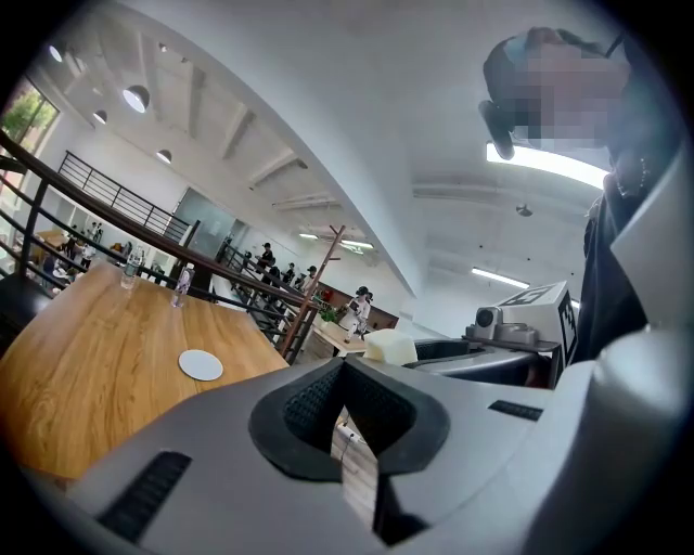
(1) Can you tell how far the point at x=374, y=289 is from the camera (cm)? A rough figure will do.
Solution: 502cm
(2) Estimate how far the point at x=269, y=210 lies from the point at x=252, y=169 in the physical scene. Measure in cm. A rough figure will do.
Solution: 179cm
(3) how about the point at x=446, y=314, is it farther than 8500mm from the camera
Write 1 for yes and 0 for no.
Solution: 0
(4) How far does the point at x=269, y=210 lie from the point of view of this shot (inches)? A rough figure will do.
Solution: 231in
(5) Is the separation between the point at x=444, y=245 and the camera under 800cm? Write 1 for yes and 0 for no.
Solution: 1
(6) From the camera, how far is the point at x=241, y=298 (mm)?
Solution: 3178mm
